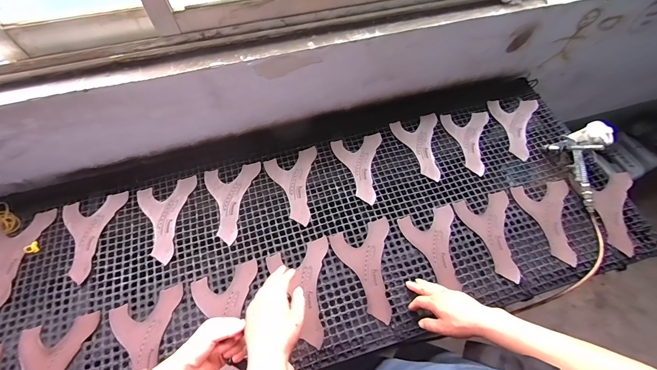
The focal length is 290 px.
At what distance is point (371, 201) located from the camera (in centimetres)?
77.0

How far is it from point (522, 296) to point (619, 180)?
475 mm

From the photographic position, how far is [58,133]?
0.684 metres

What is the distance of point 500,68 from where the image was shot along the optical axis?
0.960m

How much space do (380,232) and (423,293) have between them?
170 mm

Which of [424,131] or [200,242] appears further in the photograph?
[424,131]

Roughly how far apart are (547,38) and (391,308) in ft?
3.095

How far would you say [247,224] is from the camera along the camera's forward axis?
743mm

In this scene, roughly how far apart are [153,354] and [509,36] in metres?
1.216

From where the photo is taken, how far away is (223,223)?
745mm

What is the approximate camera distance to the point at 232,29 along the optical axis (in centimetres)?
63.3

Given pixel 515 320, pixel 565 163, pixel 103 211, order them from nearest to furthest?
pixel 515 320
pixel 103 211
pixel 565 163

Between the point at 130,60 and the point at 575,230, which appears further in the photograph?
the point at 575,230

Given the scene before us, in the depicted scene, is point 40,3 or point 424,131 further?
point 424,131

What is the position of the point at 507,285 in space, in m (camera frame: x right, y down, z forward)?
(0.409, 0.231, 0.681)

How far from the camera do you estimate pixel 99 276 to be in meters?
0.673

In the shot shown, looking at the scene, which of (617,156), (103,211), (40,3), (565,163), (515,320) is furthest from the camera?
(617,156)

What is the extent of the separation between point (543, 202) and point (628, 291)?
1.246 m

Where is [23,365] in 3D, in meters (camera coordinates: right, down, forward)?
(-0.621, 0.367, 0.587)

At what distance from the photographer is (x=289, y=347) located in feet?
1.383

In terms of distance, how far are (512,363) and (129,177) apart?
928 millimetres

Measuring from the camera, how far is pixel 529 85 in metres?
1.051

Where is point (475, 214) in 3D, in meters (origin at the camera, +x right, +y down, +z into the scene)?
(0.381, 0.078, 0.768)
